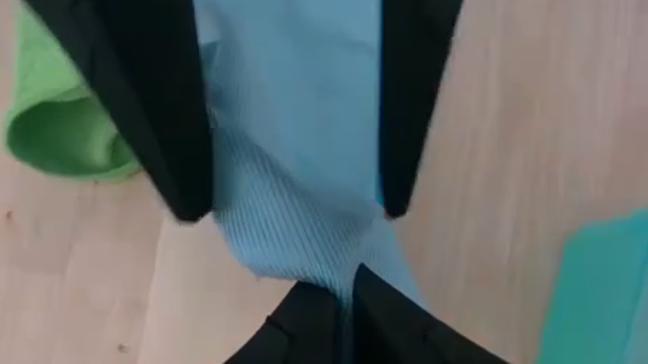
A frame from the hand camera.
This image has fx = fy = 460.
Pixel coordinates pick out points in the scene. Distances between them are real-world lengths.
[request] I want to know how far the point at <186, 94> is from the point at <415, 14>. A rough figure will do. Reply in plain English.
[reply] About 50 millimeters, straight-line.
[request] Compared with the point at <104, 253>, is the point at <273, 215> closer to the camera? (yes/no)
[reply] Yes
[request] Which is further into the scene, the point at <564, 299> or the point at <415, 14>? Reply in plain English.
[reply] It's the point at <564, 299>.
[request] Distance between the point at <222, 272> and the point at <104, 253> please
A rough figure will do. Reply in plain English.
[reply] It's about 64 millimeters.
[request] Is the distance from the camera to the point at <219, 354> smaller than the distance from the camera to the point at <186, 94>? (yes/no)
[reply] No
